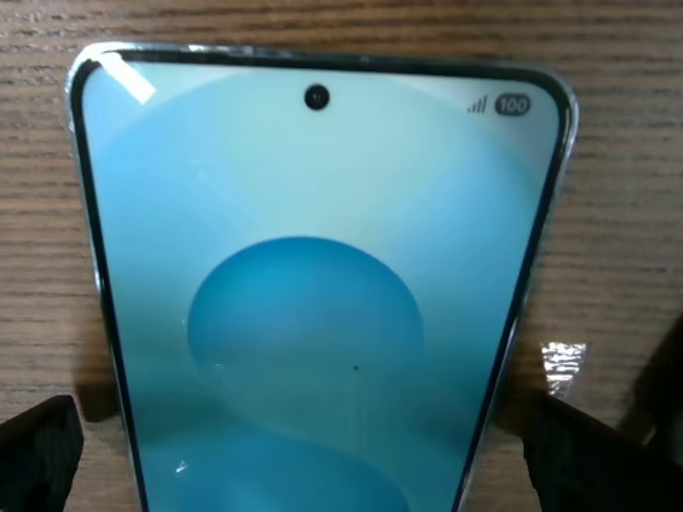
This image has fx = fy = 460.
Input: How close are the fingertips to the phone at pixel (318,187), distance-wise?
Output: 5.0 centimeters
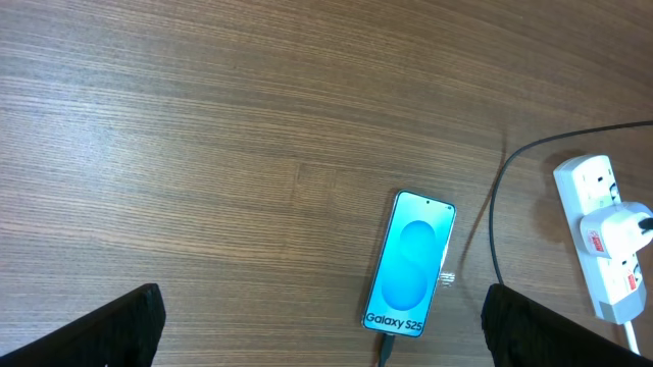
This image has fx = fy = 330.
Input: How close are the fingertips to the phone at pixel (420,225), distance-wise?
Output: 26.5 centimeters
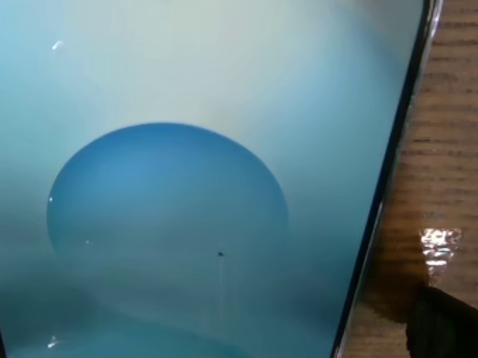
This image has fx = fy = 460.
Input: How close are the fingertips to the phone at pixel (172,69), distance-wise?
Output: 5.3 centimeters
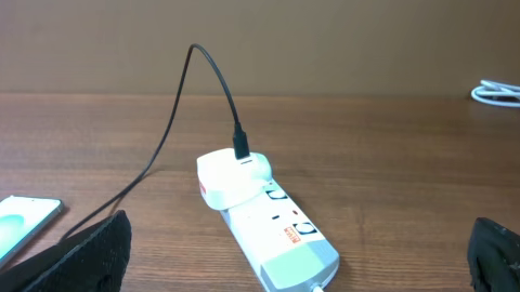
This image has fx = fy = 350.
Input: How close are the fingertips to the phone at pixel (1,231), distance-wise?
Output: 37.7 centimeters
